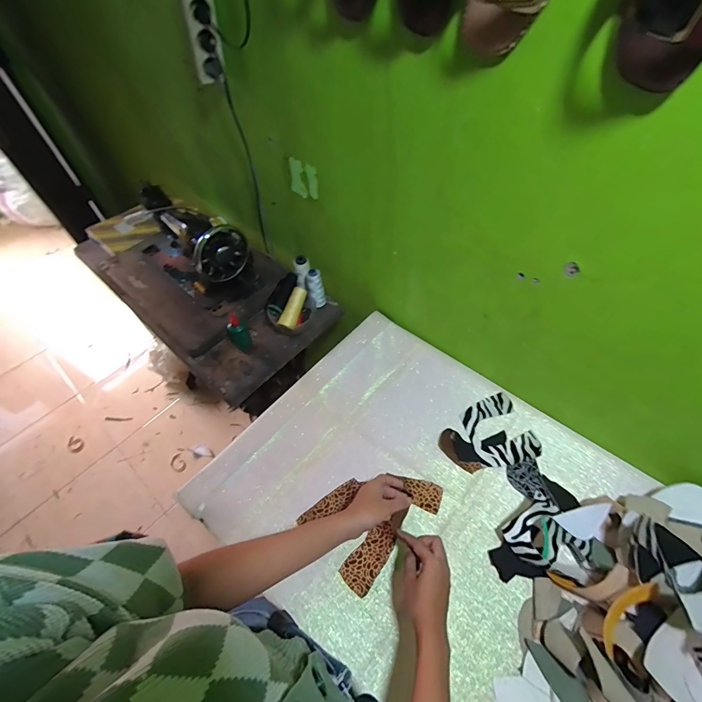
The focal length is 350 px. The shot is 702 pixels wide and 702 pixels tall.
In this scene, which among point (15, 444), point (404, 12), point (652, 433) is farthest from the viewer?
point (15, 444)

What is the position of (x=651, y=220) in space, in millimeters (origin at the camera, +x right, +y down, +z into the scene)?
(356, -155, 414)

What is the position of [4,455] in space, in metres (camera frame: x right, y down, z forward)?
(-1.419, 0.429, 1.434)

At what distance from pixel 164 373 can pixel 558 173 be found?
166.9cm

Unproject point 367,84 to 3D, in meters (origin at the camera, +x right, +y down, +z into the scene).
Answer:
(0.025, -0.417, 0.547)

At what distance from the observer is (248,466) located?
0.700 m

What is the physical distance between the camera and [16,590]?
18.3 centimetres

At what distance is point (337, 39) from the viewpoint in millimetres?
538

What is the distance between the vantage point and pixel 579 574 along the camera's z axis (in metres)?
0.572

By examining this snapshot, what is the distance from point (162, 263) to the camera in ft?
3.427

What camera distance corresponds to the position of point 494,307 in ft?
2.158

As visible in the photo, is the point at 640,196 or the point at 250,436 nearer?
the point at 640,196

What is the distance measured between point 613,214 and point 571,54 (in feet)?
0.607

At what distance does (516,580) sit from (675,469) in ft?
1.131

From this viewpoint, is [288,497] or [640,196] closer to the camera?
[640,196]

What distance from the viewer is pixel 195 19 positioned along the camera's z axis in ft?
2.019

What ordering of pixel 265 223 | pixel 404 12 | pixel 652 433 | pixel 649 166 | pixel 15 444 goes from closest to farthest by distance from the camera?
pixel 649 166
pixel 404 12
pixel 652 433
pixel 265 223
pixel 15 444

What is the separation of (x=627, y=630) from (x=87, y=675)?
2.126 feet

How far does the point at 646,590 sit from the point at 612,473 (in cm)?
23.3

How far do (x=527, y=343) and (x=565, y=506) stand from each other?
30.1 cm

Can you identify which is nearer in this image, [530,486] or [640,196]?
[640,196]

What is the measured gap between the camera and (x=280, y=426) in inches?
29.01

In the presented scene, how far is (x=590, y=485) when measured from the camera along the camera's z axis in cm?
66.0
